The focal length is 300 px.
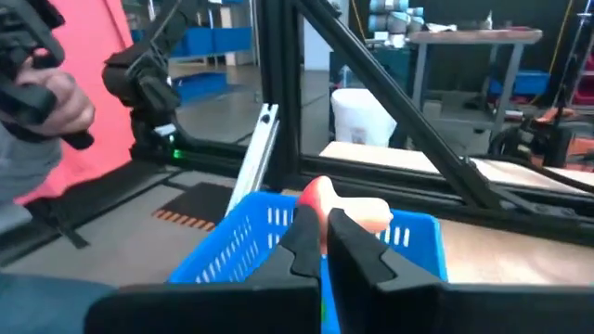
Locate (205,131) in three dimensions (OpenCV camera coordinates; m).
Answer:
(-0.909, -0.366, 2.956)

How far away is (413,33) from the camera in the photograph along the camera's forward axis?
2.07 m

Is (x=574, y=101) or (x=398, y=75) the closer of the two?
(x=398, y=75)

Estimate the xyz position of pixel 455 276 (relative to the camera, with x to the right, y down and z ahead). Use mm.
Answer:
(129, 89, 244)

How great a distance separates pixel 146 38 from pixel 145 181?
82.37 inches

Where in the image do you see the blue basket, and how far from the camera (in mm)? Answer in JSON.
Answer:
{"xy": [251, 243], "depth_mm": 253}

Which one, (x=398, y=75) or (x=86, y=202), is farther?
(x=398, y=75)

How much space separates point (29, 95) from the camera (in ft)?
0.91

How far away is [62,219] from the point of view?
1743mm

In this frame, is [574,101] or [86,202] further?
[574,101]

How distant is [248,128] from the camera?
3.02 metres

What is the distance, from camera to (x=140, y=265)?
1503 mm

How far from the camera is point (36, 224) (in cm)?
173.8

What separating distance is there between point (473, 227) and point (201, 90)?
3596 millimetres

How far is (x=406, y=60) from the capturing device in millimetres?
2116

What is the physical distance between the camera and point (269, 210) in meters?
0.26

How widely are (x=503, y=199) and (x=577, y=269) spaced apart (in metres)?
0.08

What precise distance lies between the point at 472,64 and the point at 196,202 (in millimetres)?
2574
